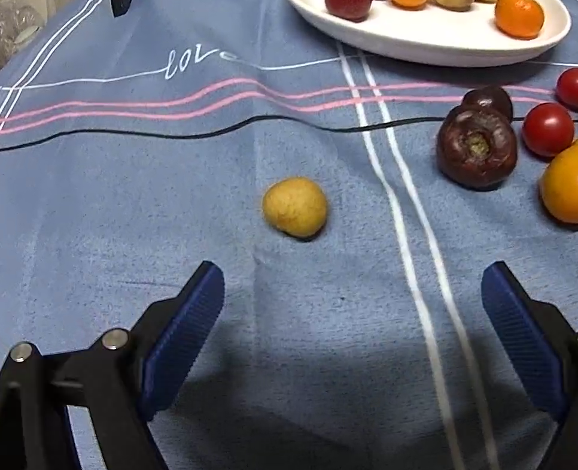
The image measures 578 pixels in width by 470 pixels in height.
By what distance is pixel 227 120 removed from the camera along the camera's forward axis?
0.204 metres

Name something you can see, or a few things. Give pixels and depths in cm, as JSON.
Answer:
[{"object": "dark purple fruit", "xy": [476, 155], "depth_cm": 15.4}, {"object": "lone small yellow fruit", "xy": [294, 206], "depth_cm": 15.2}]

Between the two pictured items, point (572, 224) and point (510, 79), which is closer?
point (572, 224)

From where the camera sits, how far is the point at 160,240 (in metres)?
0.165

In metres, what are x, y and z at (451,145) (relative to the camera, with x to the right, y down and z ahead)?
(0.077, -0.041, 0.159)

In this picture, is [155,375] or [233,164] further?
[233,164]

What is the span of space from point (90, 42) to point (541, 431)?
440 millimetres

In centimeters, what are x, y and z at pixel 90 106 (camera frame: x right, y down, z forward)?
(-14.9, -8.4, 22.9)

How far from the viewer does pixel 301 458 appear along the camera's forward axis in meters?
0.113

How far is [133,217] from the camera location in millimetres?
174

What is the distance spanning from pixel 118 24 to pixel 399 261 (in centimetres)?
36.4

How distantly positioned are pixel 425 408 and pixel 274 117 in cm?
16.1

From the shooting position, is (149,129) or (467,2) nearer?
(149,129)

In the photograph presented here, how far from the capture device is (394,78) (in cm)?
21.4

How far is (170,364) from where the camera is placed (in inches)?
3.31

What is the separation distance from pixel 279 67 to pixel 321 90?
1.75 inches

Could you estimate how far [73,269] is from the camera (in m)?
0.162

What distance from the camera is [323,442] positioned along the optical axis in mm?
115
